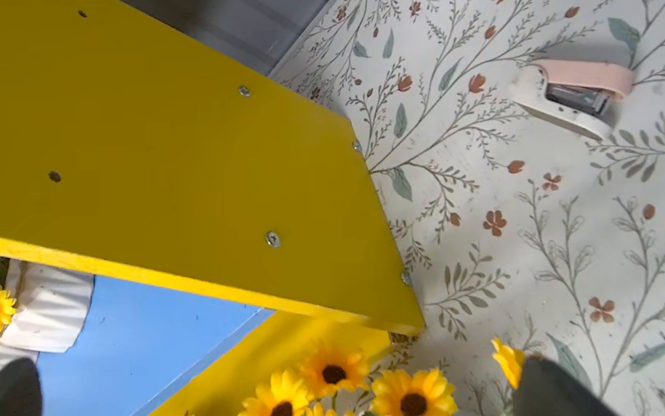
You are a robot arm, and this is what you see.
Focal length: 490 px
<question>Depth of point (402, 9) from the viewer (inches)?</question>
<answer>Depth: 19 in.</answer>
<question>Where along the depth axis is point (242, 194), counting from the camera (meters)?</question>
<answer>Roughly 0.31 m from the viewpoint.</answer>
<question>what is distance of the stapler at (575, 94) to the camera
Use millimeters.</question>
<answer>Roughly 313 mm.</answer>
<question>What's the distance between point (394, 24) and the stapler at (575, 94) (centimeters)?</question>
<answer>My estimate is 21 cm.</answer>
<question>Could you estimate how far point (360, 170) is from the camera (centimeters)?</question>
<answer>It's about 45 cm away.</answer>
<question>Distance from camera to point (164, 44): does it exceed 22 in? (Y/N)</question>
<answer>N</answer>
